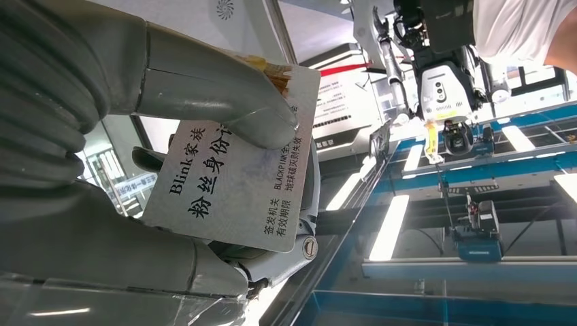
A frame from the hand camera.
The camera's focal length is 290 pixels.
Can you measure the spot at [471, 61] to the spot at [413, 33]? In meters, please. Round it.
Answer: The spot at [471, 61] and the spot at [413, 33] sit about 0.43 meters from each other.
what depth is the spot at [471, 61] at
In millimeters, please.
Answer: The spot at [471, 61] lies at roughly 1909 millimeters from the camera.
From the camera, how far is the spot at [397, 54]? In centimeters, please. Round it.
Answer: The distance from the camera to the spot at [397, 54] is 218 centimeters.
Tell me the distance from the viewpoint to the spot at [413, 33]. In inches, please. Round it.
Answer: The spot at [413, 33] has a depth from the camera of 75 inches.
